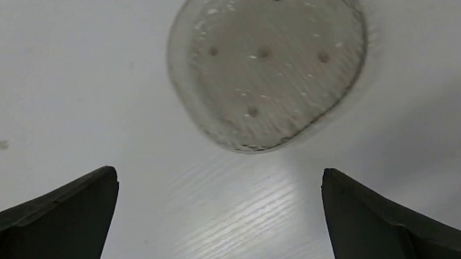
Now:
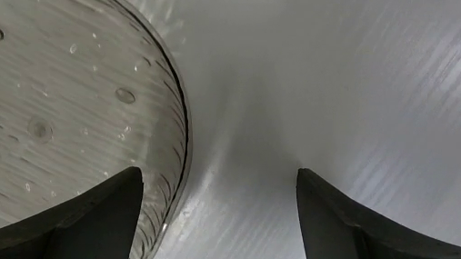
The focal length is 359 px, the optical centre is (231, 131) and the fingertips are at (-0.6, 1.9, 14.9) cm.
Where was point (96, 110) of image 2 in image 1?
[302, 57]
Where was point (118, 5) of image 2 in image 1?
[352, 9]
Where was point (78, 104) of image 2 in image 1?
[294, 49]
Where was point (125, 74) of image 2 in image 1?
[330, 45]
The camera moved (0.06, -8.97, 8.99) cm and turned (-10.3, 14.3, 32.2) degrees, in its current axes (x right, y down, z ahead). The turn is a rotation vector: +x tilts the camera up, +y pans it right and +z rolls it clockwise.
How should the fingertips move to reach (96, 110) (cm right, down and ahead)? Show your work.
Same point in image 1: (302, 57)
Lens distortion: small
Without the rotation = (302, 57) rotated by (10.3, -14.3, -32.2) degrees = (146, -14)
Shift in y = -14 - 110 = -124 px
Pixels from centre = -14 - 131 = -145 px
Depth = (focal length * move down - pixels from centre * move ahead) / shift = (359 * (-8.97) - (-145) * 8.99) / (-124) = (-3220.23 - (-1303.55)) / (-124) = -1916.68 / (-124) = 15.5 cm
Right of the camera = (x - centre x) * depth / focal length = (96 - 231) * 15.5 / 359 = -5.8 cm
Down from the camera = (y - centre y) * depth / focal length = (110 - 131) * 15.5 / 359 = -0.9 cm
Offset = (right, down, depth) - fingertips = (-5.8, -0.9, 15.5) - (-0.6, 1.9, 14.9) = (-5.2, -2.8, 0.6) cm
Is that point where the fingertips would close? no
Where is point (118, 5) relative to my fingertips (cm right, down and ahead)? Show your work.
Same point in image 1: (352, 9)
Lens distortion: small
Without the rotation = (352, 9) rotated by (10.3, -14.3, -32.2) degrees = (163, -86)
Shift in y = -86 - 5 = -91 px
Pixels from centre = -86 - 131 = -217 px
Depth = (focal length * move down - pixels from centre * move ahead) / shift = (359 * (-8.97) - (-217) * 8.99) / (-91) = (-3220.23 - (-1950.83)) / (-91) = -1269.4 / (-91) = 13.9 cm
Right of the camera = (x - centre x) * depth / focal length = (118 - 231) * 13.9 / 359 = -4.4 cm
Down from the camera = (y - centre y) * depth / focal length = (5 - 131) * 13.9 / 359 = -4.9 cm
Offset = (right, down, depth) - fingertips = (-4.4, -4.9, 13.9) - (-0.6, 1.9, 14.9) = (-3.8, -6.8, -1.0) cm
Is that point where the fingertips would close? no
